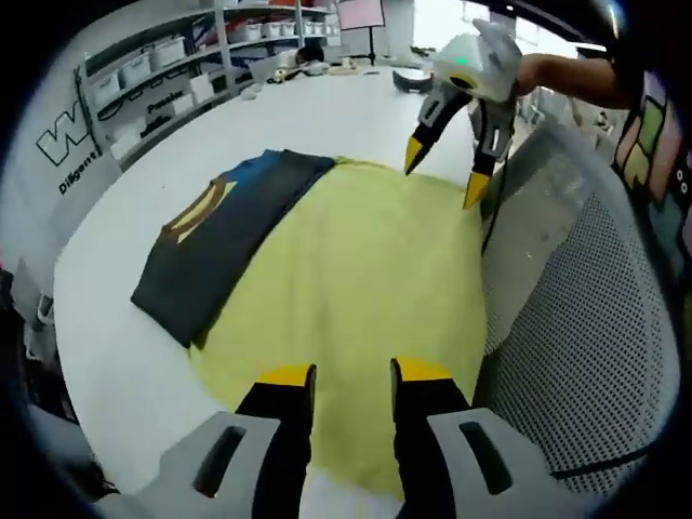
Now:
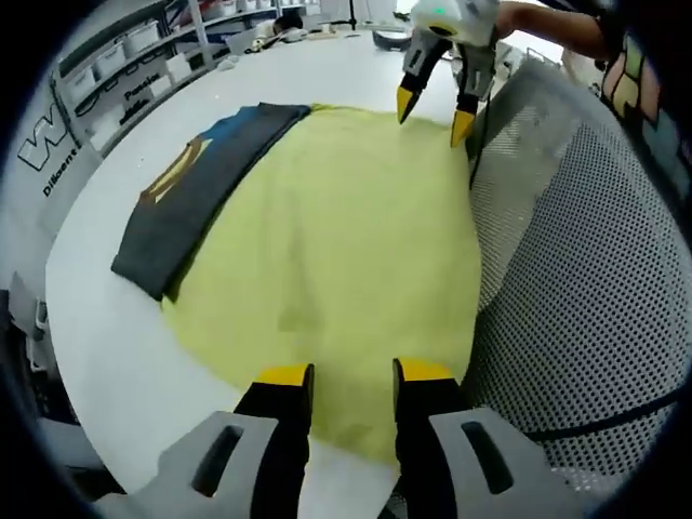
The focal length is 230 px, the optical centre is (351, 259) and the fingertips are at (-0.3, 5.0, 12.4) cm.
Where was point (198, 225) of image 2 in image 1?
[225, 275]
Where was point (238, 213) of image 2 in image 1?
[265, 270]
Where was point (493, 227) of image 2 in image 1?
[499, 293]
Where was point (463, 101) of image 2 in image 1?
[479, 161]
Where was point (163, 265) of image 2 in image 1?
[189, 311]
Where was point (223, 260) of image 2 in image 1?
[251, 315]
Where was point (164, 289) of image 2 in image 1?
[192, 336]
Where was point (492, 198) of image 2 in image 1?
[501, 265]
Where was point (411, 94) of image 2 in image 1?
[421, 146]
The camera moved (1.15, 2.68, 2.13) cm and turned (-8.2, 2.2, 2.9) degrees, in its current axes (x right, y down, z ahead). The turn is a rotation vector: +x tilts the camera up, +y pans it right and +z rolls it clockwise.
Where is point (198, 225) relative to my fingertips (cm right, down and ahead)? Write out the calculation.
Match in image 1: (225, 275)
Lens distortion: too large to triangulate
Depth by eye ≈ 18.9 cm
Right of the camera ≈ -15.1 cm
Down from the camera ≈ -3.4 cm
From the fingertips = (right, down, depth) - fingertips = (-15.1, -3.4, 18.9) - (-0.3, 5.0, 12.4) = (-14.8, -8.4, 6.5) cm
Between the fingers? no
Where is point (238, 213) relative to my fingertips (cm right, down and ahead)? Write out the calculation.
Match in image 1: (265, 270)
Lens distortion: too large to triangulate
Depth by eye ≈ 19.7 cm
Right of the camera ≈ -10.7 cm
Down from the camera ≈ -4.4 cm
From the fingertips = (right, down, depth) - fingertips = (-10.7, -4.4, 19.7) - (-0.3, 5.0, 12.4) = (-10.4, -9.4, 7.3) cm
Between the fingers? no
